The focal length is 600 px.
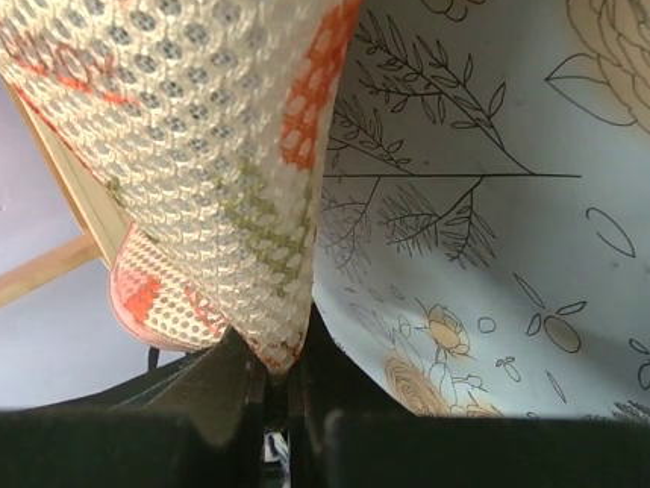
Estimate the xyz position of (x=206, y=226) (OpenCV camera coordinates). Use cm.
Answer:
(-1.6, -0.2, 8.2)

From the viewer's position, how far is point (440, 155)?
136mm

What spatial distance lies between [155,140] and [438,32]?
6.8 cm

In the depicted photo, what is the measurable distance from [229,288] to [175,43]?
1.59 inches

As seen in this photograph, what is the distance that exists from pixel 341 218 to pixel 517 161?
0.280ft

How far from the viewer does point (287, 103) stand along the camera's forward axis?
2.87 inches

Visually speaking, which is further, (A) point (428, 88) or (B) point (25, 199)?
(B) point (25, 199)

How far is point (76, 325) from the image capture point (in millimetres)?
791

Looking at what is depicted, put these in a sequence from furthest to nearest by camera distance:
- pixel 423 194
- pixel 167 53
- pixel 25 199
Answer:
pixel 25 199 > pixel 423 194 > pixel 167 53

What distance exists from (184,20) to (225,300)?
47mm

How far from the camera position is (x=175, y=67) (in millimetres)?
64

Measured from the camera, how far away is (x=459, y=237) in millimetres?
146

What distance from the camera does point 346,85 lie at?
0.153 m

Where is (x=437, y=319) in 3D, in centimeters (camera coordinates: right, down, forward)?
(3.3, 2.2, 17.7)

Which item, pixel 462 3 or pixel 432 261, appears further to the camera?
pixel 432 261

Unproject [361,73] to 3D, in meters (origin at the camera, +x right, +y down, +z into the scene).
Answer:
(0.009, -0.042, 0.145)

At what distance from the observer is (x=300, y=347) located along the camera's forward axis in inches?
4.08

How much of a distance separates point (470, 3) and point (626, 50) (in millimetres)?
30

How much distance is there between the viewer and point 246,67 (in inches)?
2.59

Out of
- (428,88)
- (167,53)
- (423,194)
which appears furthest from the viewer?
(423,194)

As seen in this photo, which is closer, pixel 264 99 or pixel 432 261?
pixel 264 99

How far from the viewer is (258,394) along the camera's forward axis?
3.34 inches
